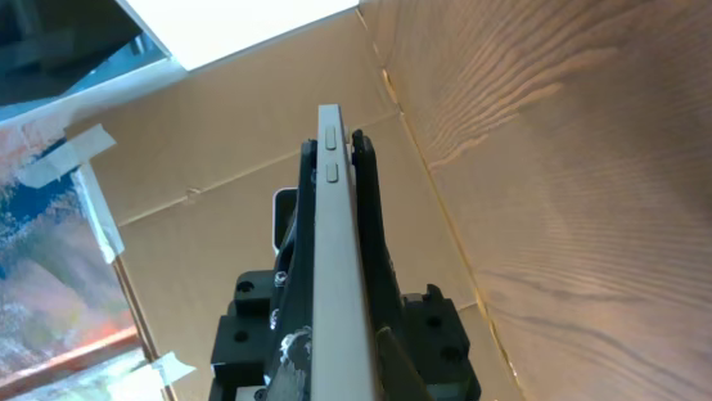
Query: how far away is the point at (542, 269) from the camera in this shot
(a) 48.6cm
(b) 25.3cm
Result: a
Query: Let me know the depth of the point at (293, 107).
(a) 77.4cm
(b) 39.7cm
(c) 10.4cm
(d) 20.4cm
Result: a
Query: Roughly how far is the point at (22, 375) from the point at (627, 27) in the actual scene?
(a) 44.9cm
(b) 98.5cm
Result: b
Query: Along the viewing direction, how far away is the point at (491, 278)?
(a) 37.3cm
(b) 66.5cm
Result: b
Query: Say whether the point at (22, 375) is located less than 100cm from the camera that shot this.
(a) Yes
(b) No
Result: a
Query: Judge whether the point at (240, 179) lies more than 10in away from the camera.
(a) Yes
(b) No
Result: a
